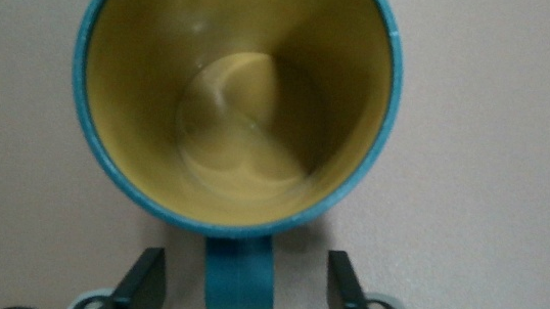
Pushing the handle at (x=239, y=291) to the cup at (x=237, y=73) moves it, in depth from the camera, farther
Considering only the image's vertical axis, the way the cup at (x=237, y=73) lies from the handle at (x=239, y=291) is up.
